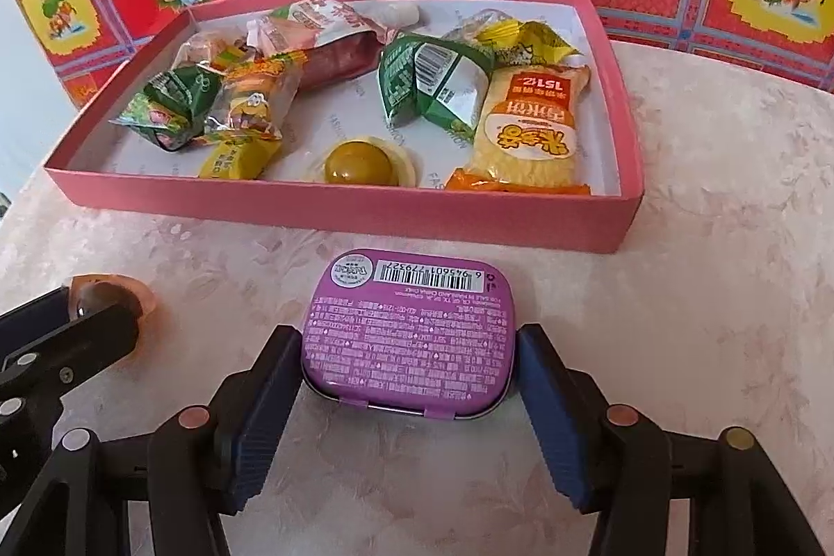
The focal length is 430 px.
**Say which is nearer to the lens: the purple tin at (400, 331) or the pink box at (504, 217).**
The purple tin

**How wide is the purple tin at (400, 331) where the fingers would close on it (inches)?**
2.2 inches

